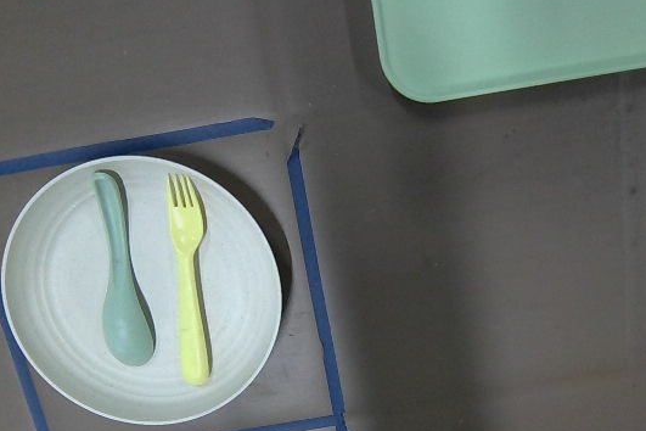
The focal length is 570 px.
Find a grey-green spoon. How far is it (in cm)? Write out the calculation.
Location: (121, 286)
Edge pixels: (97, 172), (135, 365)
Apparent size = √((135 - 97)² + (365 - 172)²) = 197 px
Real size ≈ 15.1 cm
Distance = focal length · real size / apparent size = 570 · 15.1 / 197 = 43.7 cm
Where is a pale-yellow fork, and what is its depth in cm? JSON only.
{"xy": [186, 281], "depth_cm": 42.4}
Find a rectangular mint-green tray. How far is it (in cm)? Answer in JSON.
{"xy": [567, 37], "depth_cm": 39.5}
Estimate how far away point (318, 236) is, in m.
0.43
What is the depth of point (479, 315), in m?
0.45
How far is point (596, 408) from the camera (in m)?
0.47
